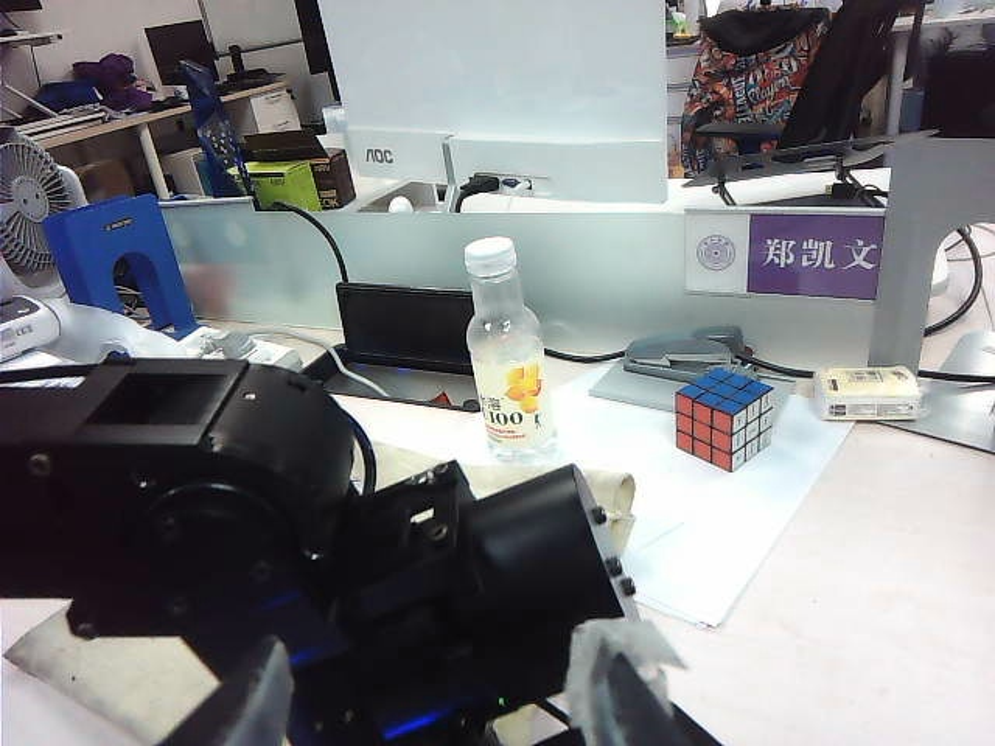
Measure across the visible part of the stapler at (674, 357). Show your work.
Real size ~ 12.5 cm
Edges: (623, 364), (743, 348)
Apparent size = sqrt((743 - 623)**2 + (364 - 348)**2) = 121 px
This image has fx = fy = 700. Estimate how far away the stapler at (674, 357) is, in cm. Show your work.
Depth = focal length * real size / apparent size = 700 * 12.5 / 121 = 72.3 cm
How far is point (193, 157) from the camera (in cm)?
383.9
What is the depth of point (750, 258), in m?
0.683
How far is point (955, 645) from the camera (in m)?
0.426
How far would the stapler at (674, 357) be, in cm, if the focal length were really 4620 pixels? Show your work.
Depth = focal length * real size / apparent size = 4620 * 12.5 / 121 = 477.3 cm
